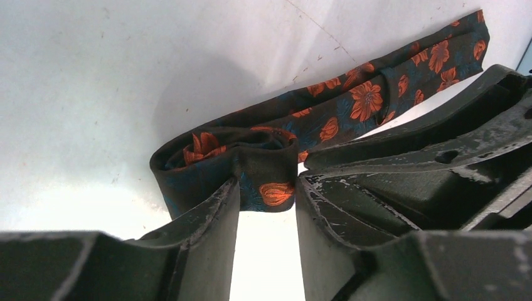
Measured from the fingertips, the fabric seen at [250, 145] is 23 mm away.
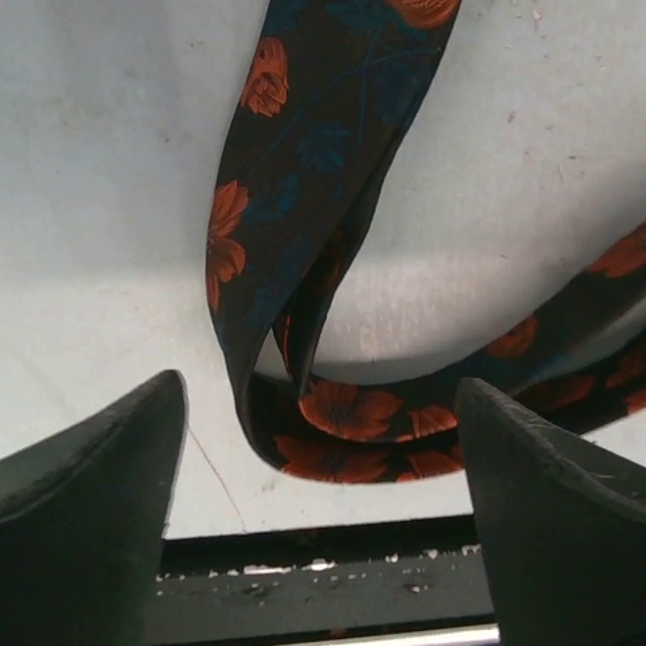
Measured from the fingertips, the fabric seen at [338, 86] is 86 mm away.
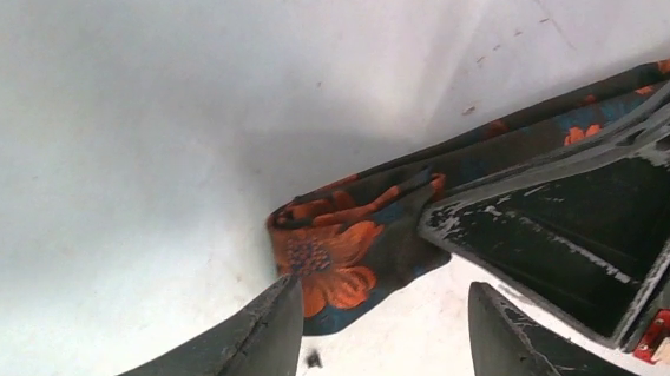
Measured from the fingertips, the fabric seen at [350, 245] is 23 mm away.
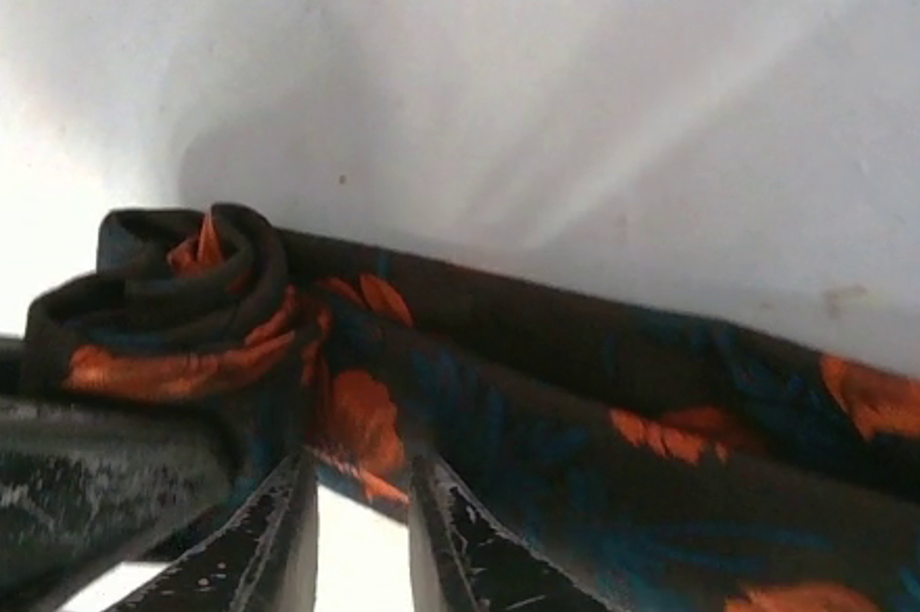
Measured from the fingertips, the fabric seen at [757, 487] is 62 mm away.
